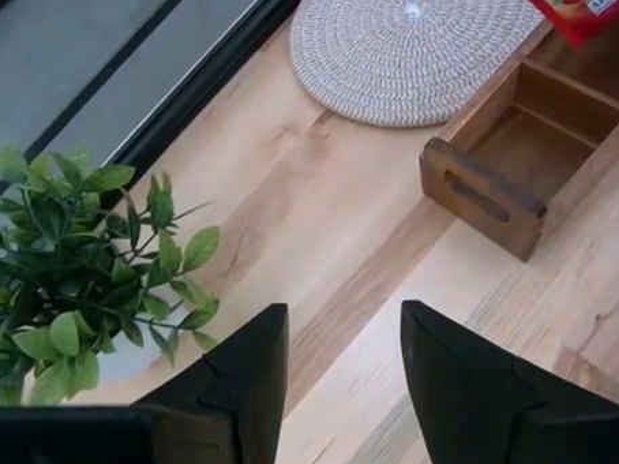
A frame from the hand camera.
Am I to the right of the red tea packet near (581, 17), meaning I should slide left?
no
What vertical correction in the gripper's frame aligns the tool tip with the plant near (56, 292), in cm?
The gripper should go 4.2 cm down.
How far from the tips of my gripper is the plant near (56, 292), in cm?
Something like 17.6 cm.
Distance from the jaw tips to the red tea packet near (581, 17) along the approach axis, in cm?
Close to 16.2 cm.
